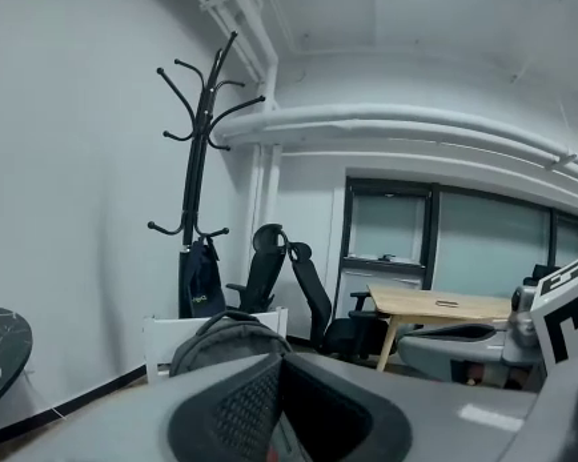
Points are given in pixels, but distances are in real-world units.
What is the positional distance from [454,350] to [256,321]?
407 millimetres

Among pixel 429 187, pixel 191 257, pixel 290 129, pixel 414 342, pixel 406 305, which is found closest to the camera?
pixel 414 342

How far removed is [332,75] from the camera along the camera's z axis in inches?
72.61

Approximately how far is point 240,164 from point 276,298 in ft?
5.064

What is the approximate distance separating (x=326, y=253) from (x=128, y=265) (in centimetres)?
162.5

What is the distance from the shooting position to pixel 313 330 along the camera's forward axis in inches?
52.33

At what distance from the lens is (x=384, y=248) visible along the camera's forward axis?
2.062 m

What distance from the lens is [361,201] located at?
7.129ft

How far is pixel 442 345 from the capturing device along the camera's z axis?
13.1 cm

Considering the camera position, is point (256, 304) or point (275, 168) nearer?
point (256, 304)

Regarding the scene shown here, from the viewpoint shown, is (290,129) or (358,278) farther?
(358,278)

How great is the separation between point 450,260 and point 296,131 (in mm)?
2006

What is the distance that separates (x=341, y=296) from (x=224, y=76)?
8.626ft

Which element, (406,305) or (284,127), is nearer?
(406,305)

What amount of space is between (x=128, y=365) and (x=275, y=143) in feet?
7.167

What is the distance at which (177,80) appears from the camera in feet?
4.076

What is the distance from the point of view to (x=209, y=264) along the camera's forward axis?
645 mm

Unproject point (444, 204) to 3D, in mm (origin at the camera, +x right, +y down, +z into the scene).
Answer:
(1651, -322, 1871)

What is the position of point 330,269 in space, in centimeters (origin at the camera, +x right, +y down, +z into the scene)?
(40.6, 36.7, 188.8)

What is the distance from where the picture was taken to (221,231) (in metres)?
0.619

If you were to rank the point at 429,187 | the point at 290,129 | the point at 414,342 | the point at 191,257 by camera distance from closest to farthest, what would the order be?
the point at 414,342, the point at 191,257, the point at 290,129, the point at 429,187

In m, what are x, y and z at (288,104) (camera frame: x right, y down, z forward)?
(0.001, -1.313, 1.942)

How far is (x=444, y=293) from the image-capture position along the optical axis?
1.457 m
